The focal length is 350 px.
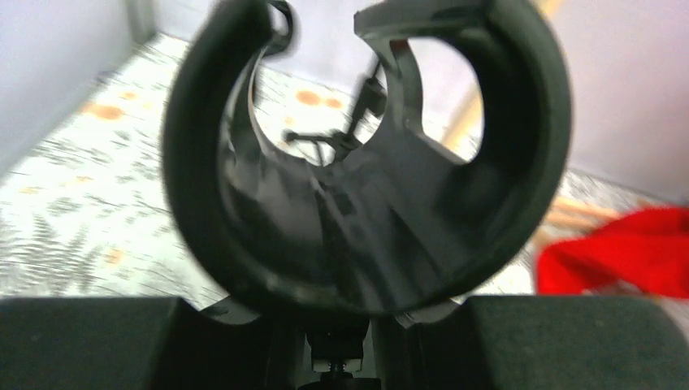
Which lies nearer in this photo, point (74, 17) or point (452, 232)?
point (452, 232)

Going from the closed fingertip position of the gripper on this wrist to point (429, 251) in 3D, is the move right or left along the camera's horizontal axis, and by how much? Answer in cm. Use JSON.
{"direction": "right", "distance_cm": 1.9}

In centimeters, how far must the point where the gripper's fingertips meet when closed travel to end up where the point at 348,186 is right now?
5.5

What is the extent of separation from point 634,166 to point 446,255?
748 mm

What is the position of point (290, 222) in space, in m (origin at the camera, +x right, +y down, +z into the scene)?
(-0.012, 0.005, 0.073)

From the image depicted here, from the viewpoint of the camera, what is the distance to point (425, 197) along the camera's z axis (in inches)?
3.09

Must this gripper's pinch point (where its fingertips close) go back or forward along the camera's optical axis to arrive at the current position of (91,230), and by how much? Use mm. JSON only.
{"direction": "forward", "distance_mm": 165}

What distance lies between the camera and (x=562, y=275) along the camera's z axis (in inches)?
17.04

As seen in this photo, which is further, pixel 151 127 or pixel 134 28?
pixel 134 28

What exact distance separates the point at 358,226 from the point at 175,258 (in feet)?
0.957

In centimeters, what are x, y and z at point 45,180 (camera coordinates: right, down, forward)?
(-28.8, -1.7, 33.1)

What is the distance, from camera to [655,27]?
447mm

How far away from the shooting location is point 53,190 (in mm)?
327

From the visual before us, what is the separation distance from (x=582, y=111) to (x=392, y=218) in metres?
0.612

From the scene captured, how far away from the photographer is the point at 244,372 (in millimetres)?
54

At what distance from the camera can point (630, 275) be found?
15.48 inches

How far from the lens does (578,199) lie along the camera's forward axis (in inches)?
22.02

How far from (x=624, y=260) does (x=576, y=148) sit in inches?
10.67

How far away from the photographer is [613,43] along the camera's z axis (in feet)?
1.535

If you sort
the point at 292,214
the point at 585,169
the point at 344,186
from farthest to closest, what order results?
the point at 585,169, the point at 344,186, the point at 292,214

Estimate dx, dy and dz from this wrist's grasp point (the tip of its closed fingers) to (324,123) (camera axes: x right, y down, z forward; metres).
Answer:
(-0.028, -0.125, 0.347)

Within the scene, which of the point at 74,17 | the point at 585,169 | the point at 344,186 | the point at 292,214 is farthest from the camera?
the point at 585,169

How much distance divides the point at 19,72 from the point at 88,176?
13.3 centimetres

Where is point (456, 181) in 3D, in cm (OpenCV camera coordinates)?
(2.3, -0.4, 7.4)

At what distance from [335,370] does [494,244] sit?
58 millimetres

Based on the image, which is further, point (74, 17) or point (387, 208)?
point (74, 17)

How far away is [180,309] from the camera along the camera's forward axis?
3.4 centimetres
